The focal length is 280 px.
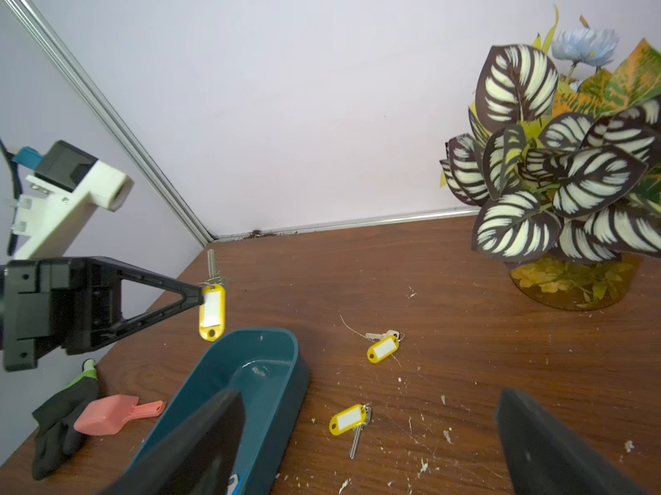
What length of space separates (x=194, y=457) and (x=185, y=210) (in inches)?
36.08

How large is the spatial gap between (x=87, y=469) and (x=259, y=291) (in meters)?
0.354

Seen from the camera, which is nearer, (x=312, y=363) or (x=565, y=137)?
(x=565, y=137)

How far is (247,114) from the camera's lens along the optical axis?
2.037 feet

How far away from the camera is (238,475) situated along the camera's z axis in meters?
0.353

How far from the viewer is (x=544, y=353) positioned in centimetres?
30.4

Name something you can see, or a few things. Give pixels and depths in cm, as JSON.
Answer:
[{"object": "yellow-tagged key", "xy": [212, 315], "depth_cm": 27.5}]

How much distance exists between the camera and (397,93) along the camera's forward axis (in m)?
0.482

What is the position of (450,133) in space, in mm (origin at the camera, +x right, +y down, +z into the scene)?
(219, -192, 483)

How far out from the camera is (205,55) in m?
0.575

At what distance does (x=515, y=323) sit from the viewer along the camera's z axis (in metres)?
0.344

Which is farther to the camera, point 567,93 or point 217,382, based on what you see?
point 217,382

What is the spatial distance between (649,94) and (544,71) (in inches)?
2.73

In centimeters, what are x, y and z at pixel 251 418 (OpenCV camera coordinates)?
(-10.9, 22.8, 40.8)

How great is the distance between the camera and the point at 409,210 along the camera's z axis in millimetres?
609

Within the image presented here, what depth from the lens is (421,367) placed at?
356mm

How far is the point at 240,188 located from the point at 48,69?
1.392 ft
